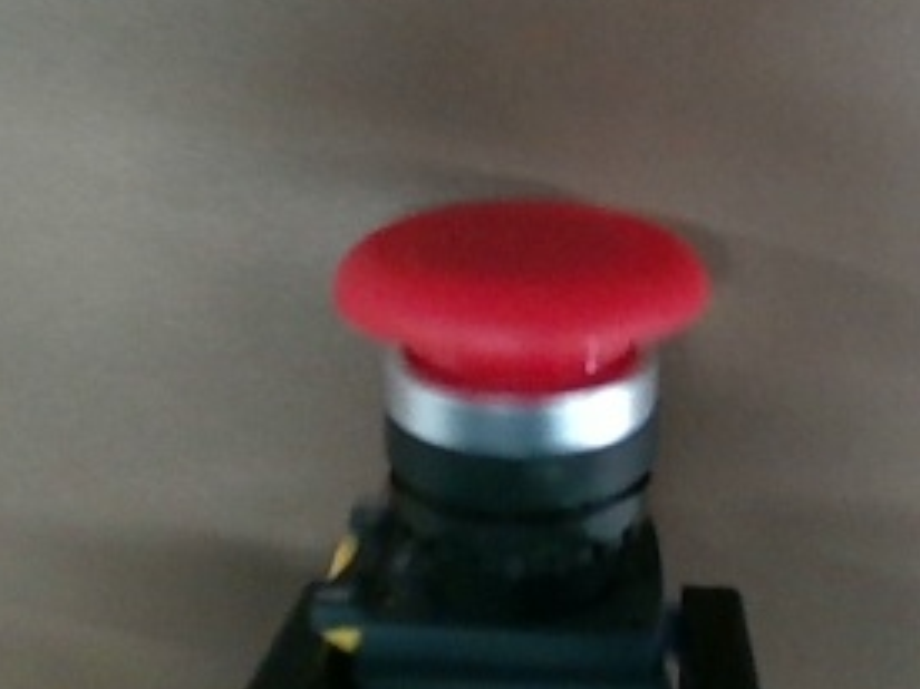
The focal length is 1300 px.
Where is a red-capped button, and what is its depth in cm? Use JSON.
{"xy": [513, 299], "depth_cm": 13.2}
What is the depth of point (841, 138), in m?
0.150
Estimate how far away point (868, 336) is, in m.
0.156
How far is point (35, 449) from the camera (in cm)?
16.3
